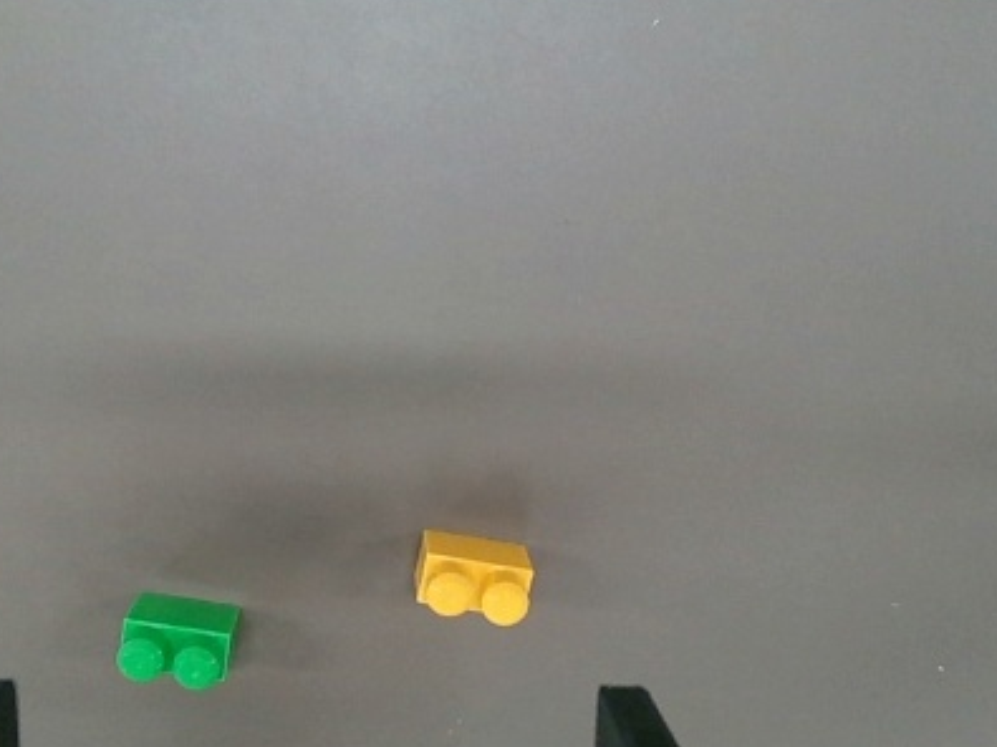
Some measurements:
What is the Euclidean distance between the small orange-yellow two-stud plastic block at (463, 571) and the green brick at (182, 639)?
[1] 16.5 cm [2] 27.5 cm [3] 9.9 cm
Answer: 1
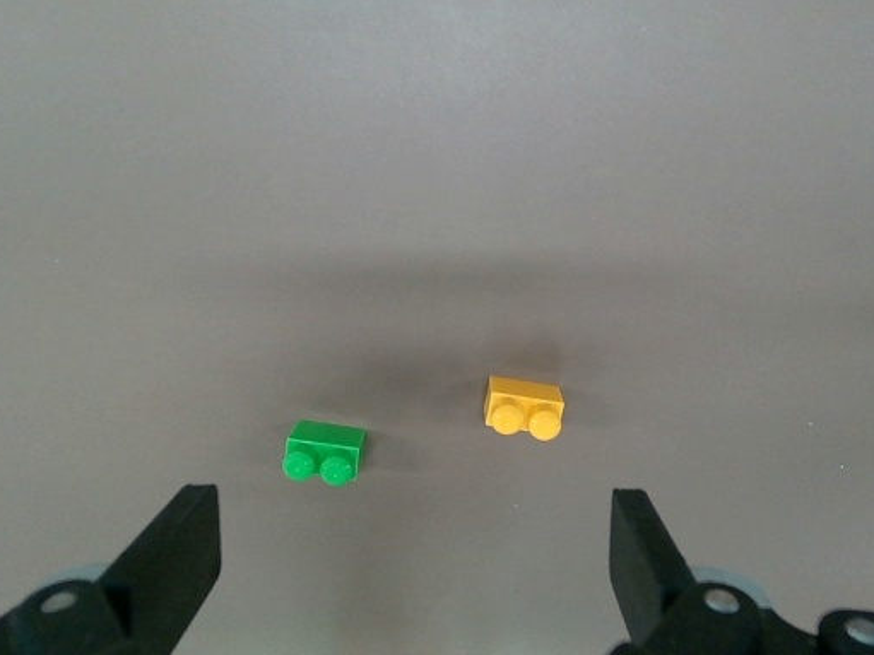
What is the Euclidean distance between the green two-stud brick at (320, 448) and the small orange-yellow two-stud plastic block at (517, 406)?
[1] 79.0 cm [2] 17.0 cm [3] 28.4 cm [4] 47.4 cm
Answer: 2
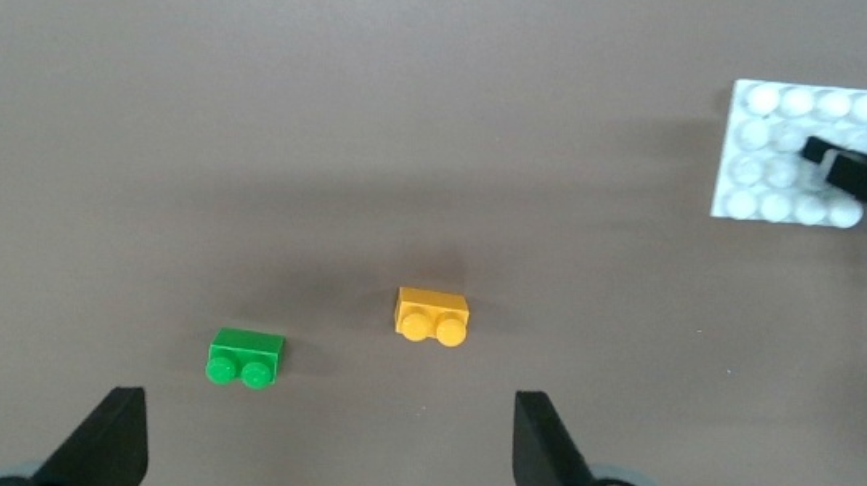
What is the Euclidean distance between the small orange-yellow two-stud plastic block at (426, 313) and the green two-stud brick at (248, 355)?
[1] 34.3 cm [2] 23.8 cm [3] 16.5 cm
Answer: 3
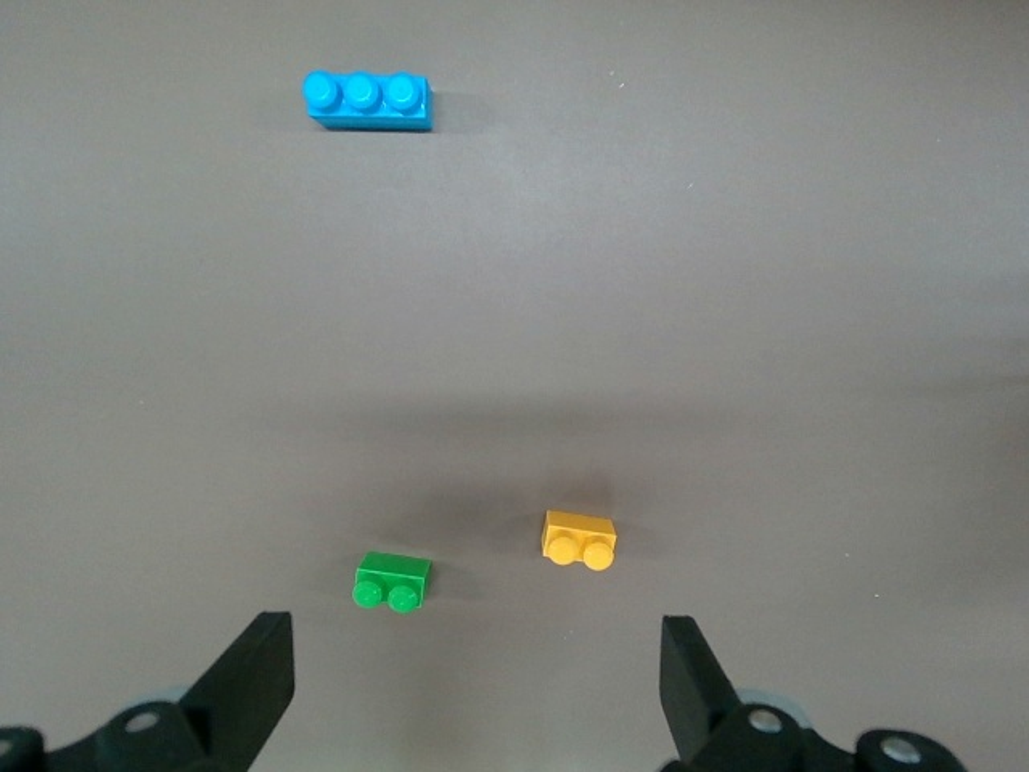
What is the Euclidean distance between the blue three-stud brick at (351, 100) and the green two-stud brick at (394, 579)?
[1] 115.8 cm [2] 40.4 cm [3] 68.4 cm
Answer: 2
